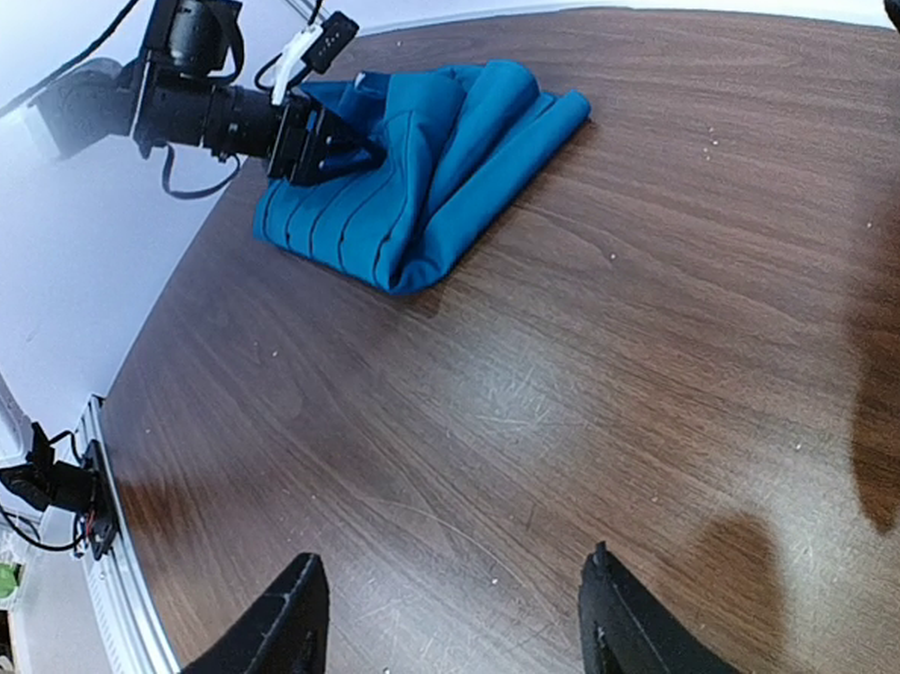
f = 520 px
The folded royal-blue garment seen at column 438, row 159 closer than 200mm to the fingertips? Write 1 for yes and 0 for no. 0
